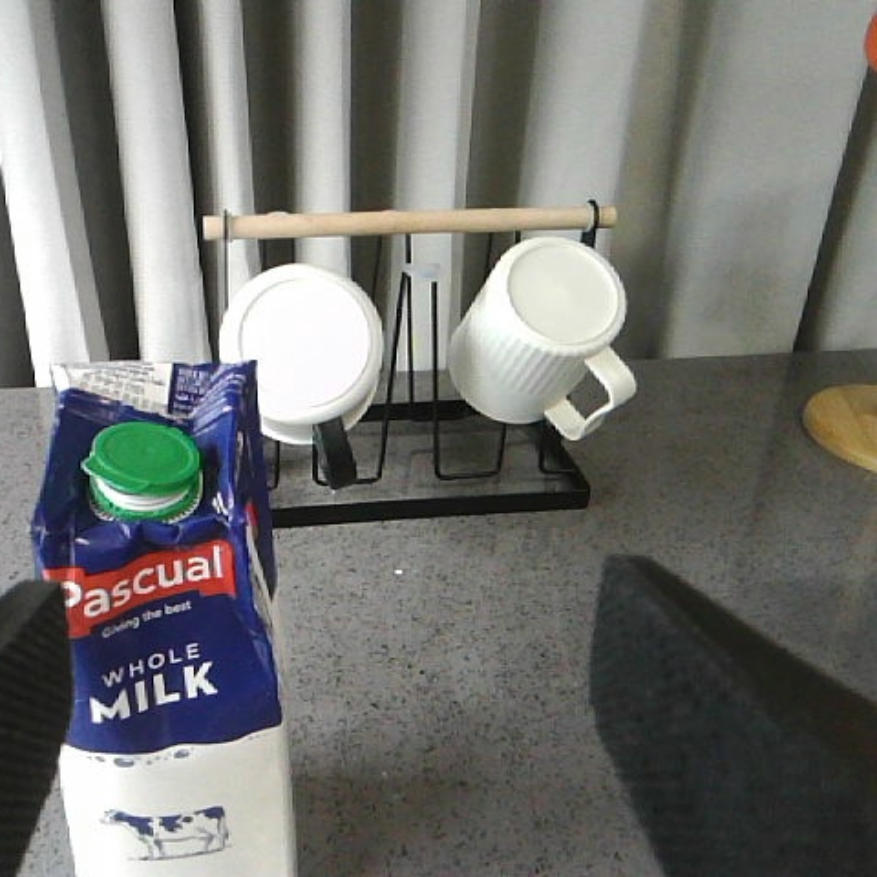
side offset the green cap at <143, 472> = left: 2.2in
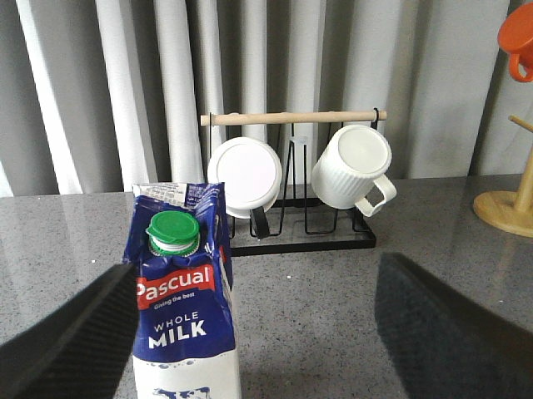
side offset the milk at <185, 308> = left: 1.9in
